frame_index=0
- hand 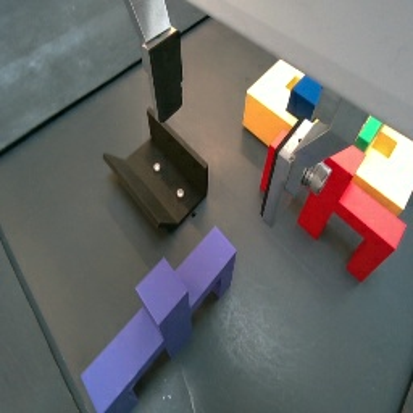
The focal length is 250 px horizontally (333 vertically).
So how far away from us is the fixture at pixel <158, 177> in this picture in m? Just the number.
0.368

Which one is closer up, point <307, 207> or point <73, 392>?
point <73, 392>

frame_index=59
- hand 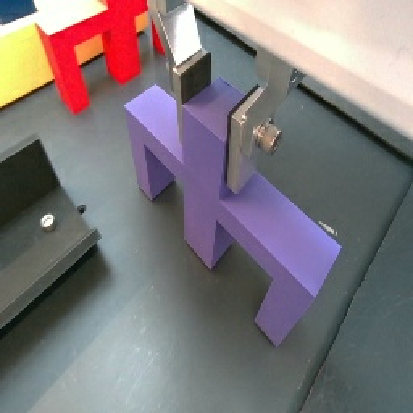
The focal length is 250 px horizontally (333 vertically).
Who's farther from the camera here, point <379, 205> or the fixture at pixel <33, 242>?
point <379, 205>

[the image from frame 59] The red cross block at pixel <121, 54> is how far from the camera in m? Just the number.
0.290

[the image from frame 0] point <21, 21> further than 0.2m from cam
Yep

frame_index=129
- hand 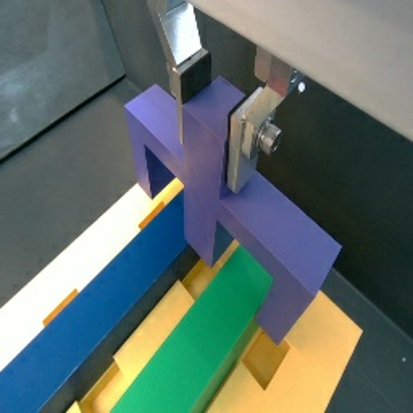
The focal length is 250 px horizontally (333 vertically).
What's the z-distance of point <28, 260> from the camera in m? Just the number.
0.303

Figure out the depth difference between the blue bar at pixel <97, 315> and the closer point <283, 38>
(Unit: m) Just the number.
0.111

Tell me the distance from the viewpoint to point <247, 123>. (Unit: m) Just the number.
0.107

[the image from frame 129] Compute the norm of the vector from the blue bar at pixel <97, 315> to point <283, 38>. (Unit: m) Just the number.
0.180

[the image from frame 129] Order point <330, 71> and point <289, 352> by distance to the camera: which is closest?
point <330, 71>

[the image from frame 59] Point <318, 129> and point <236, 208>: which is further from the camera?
point <318, 129>

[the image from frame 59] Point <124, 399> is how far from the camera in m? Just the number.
0.162

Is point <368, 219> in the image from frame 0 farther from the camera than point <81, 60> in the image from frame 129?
Nope

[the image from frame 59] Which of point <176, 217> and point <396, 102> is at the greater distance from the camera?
point <176, 217>

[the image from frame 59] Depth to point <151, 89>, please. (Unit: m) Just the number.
0.193

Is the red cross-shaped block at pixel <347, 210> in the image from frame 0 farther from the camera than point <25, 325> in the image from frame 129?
Yep

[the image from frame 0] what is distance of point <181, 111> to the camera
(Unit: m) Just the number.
0.440

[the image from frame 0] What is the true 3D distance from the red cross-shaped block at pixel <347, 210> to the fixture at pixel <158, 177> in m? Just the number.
0.244

